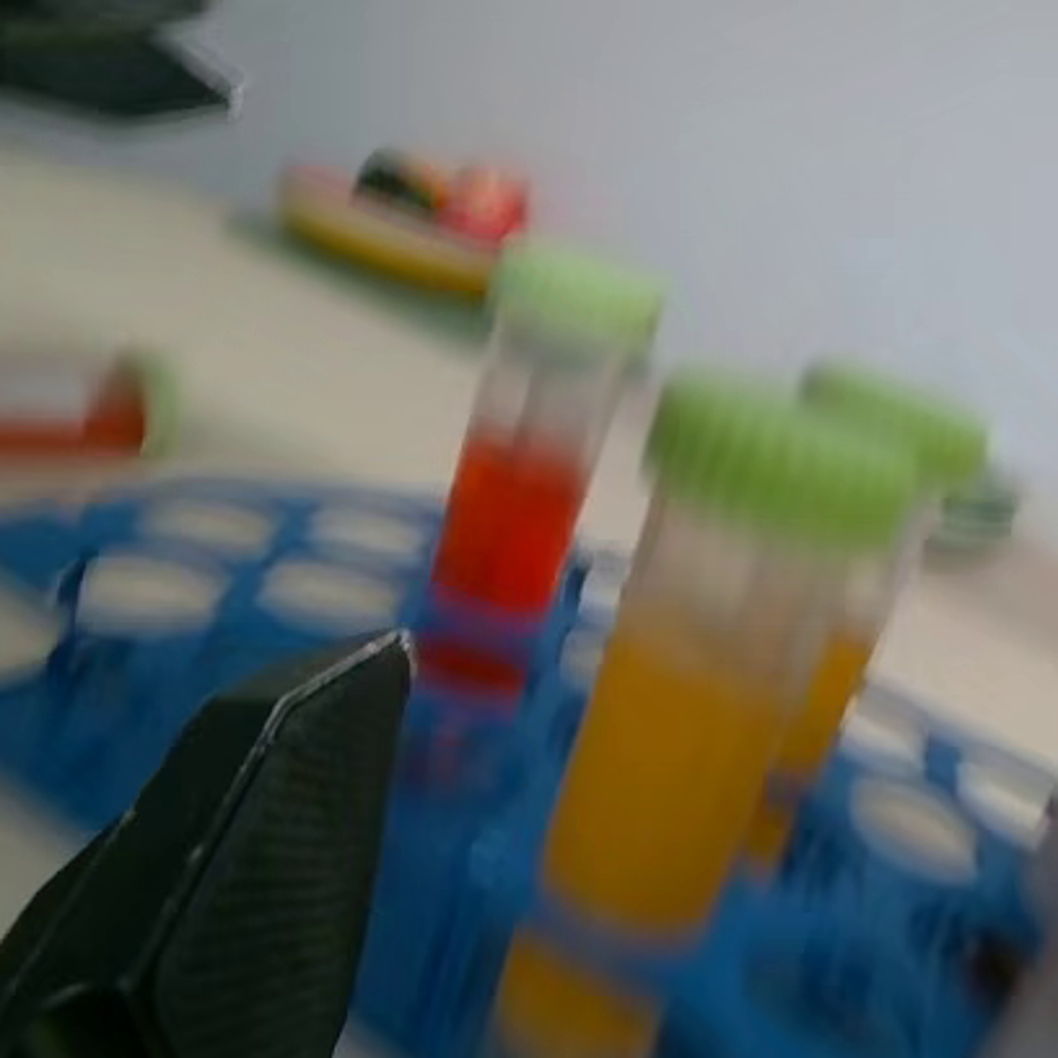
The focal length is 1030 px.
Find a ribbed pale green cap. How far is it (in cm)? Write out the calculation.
Pixel: (735, 447)
Edges: (657, 411), (905, 517)
Apparent size = √((905 - 657)² + (517 - 411)²) = 270 px
Physical size ≈ 3.2 cm
Depth = focal length × physical size / apparent size = 1030 × 3.2 / 270 = 12.2 cm
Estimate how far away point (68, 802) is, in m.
0.19
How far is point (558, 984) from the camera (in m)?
0.15
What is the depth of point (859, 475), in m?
0.12
